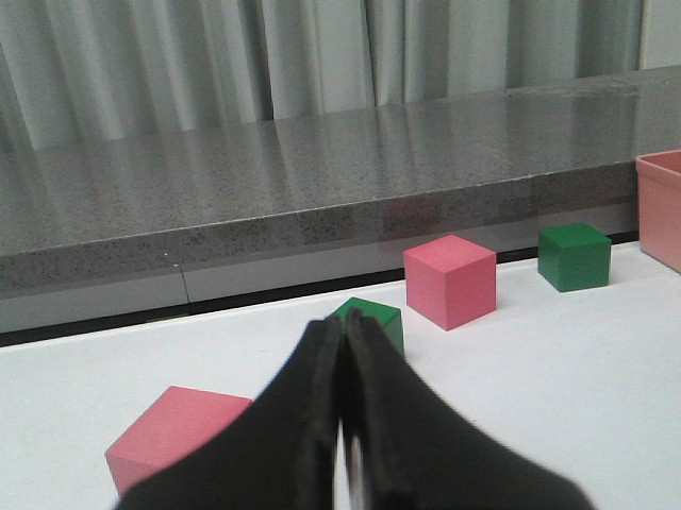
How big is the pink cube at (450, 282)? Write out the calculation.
Physical size ≈ 8.0 cm
Edge pixels: (407, 282), (495, 282)
Apparent size = 495 − 407 = 88 px
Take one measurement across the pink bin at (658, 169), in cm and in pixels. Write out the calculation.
Physical size ≈ 10.7 cm
Edge pixels: (658, 153), (658, 258)
Apparent size = 258 − 153 = 105 px
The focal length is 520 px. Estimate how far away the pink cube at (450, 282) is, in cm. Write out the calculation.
Distance = focal length × physical size / apparent size = 520 × 8.0 / 88 = 47.3 cm
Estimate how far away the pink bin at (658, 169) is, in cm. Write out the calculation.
Distance = focal length × physical size / apparent size = 520 × 10.7 / 105 = 53.0 cm
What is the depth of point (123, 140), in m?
1.05
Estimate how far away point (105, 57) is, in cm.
103.0
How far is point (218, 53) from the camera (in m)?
1.08
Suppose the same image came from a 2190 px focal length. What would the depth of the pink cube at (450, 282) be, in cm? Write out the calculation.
Distance = focal length × physical size / apparent size = 2190 × 8.0 / 88 = 199.1 cm
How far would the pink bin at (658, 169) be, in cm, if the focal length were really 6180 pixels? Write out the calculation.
Distance = focal length × physical size / apparent size = 6180 × 10.7 / 105 = 629.8 cm
